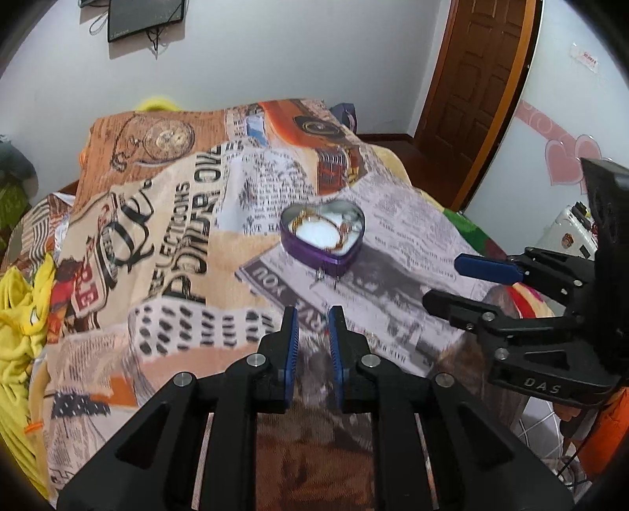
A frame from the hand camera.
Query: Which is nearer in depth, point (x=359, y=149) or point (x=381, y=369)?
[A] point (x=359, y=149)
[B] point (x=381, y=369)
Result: [B]
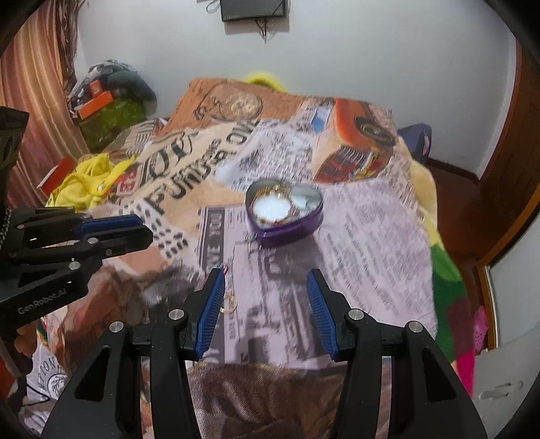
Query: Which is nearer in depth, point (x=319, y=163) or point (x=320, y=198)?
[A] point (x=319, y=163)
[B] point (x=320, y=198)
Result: [B]
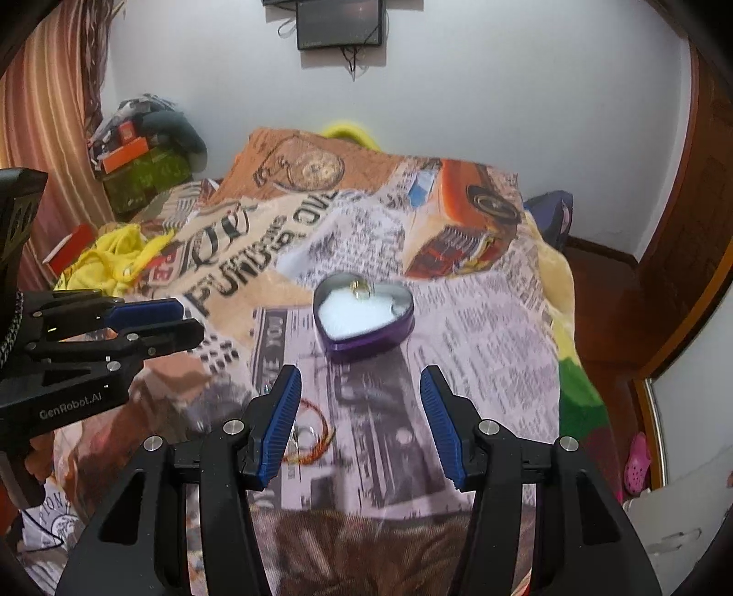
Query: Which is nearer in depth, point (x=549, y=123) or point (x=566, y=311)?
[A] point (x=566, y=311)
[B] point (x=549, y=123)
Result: [A]
